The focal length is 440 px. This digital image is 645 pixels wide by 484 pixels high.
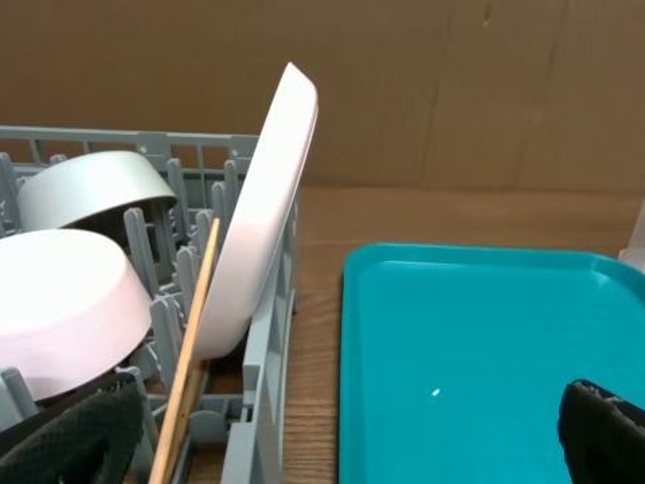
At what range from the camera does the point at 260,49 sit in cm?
53.2

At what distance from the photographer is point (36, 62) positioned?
54.5 centimetres

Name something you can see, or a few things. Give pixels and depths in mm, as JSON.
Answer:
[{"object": "single rice grain", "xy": [436, 391], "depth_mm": 302}, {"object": "plate", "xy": [269, 203], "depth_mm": 189}]

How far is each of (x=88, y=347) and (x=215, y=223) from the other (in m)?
0.117

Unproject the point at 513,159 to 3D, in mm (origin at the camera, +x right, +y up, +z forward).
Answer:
(274, 118, 605)

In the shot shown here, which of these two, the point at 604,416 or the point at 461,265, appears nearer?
the point at 604,416

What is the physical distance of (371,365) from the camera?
1.063ft

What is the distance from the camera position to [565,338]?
352mm

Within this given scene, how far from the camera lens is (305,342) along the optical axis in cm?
34.7

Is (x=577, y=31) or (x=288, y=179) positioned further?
(x=577, y=31)

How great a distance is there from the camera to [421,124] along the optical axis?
0.578 meters

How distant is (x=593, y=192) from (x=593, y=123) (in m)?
0.111

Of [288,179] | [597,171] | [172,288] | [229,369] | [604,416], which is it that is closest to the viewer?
[604,416]

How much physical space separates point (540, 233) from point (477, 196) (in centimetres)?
11.6

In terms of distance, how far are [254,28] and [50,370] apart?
43.2cm

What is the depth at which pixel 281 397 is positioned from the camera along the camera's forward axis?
25.6 centimetres

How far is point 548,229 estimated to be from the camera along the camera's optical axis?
1.732ft

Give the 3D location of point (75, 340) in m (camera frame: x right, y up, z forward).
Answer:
(-0.130, -0.052, 0.239)
